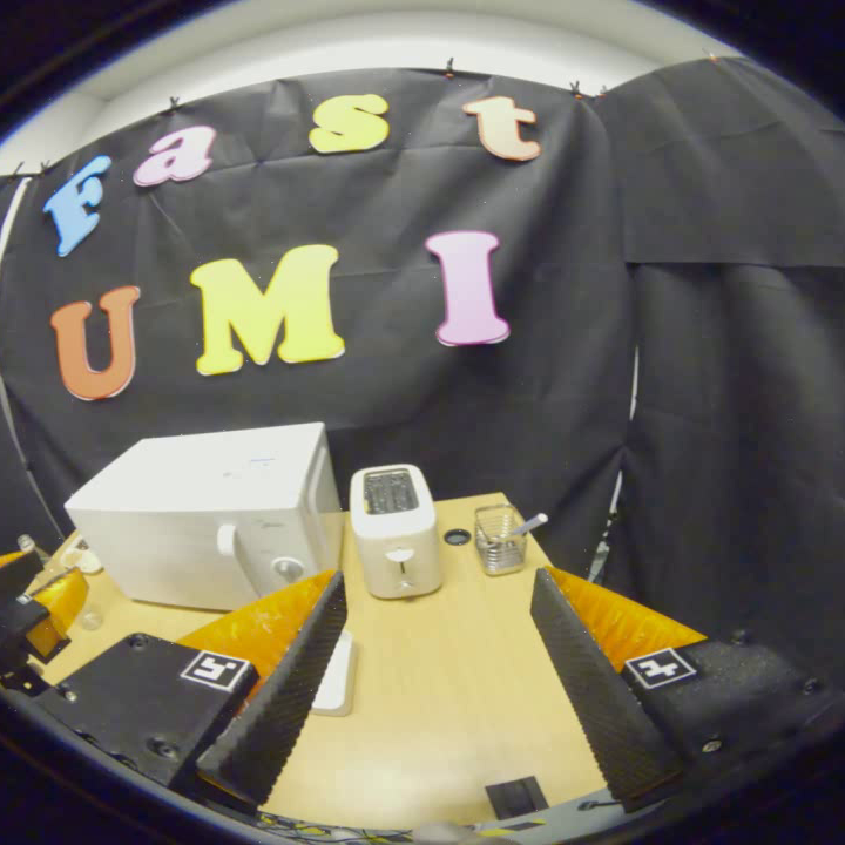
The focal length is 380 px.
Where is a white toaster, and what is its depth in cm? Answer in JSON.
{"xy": [391, 502], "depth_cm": 60.0}
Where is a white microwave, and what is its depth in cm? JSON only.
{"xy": [209, 514], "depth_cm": 43.2}
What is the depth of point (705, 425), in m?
0.710
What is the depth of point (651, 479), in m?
0.925
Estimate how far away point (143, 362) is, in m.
0.729
